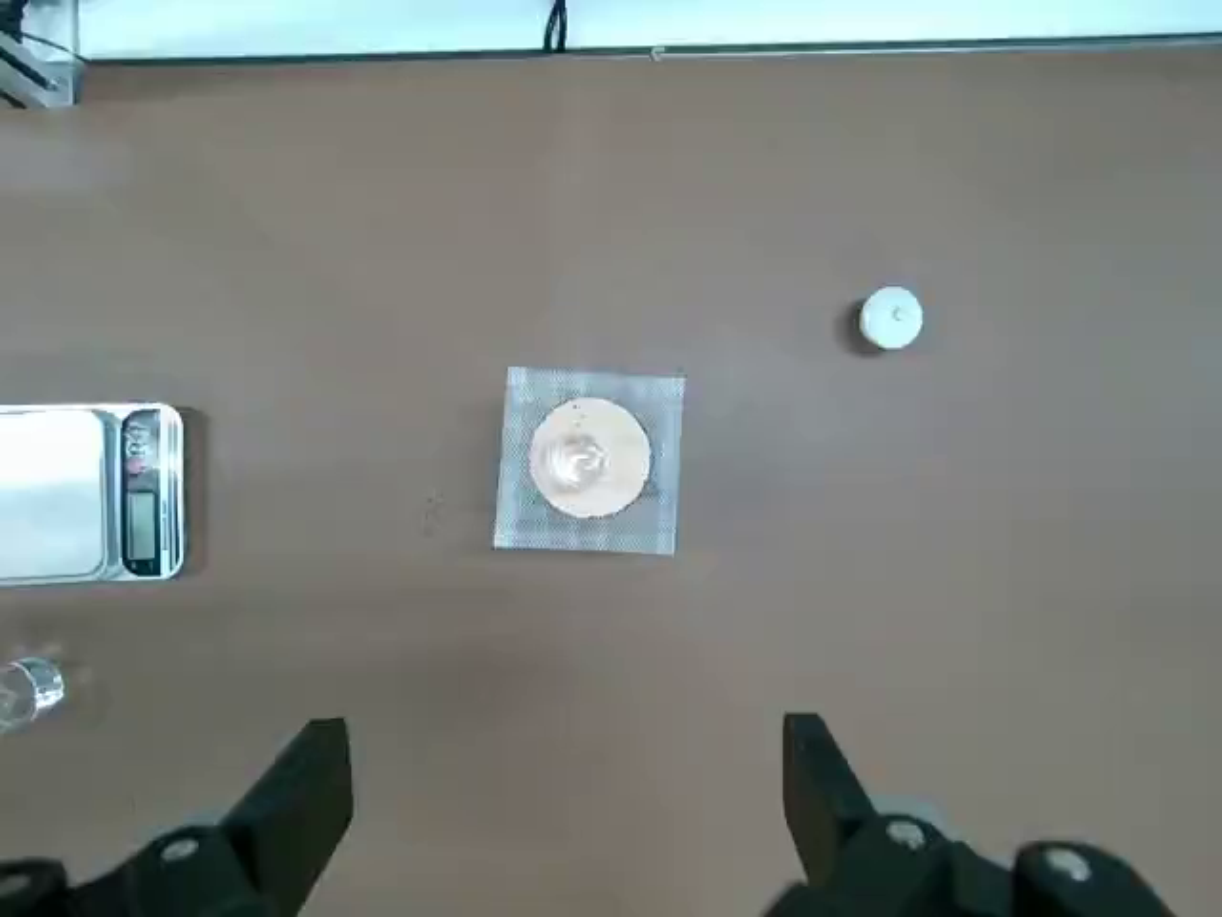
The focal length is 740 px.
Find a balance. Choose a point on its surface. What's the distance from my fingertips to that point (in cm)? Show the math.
Where the fingertips would meet: at (572, 720), depth ≈ 15.6 cm
Balance: at (90, 472), depth ≈ 60.3 cm
Ahead = object depth − fingertip depth = 60.3 − 15.6 = 44.7 cm
Right of the fingertips ≈ -42.1 cm
Down from the fingertips ≈ -4.5 cm
Straight-line distance = √(ahead² + right² + down²) = √(44.7² + (-42.1)² + (-4.5)²) = 61.6 cm
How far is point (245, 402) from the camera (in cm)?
63.9
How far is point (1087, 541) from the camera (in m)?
0.648
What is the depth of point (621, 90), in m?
0.650
